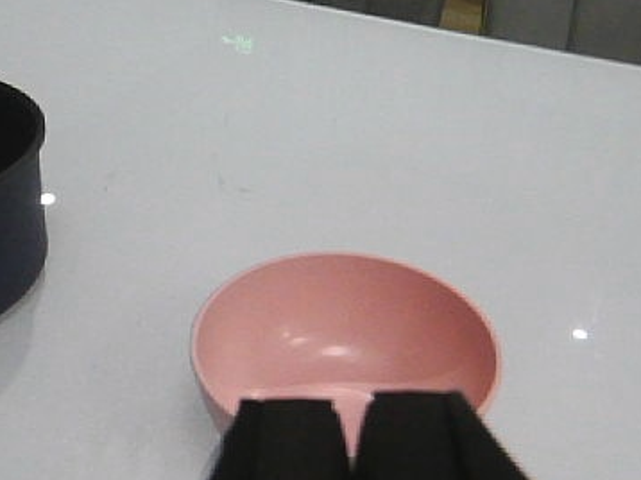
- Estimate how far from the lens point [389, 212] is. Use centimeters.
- I'd estimate 59.3 centimeters.
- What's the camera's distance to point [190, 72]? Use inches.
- Maybe 30.2 inches.
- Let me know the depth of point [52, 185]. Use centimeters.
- I'd say 59.1 centimeters.
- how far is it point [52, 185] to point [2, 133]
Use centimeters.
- 6.9 centimeters or so.
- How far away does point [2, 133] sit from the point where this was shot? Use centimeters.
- Looks like 52.8 centimeters.
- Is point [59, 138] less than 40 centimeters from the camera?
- nope
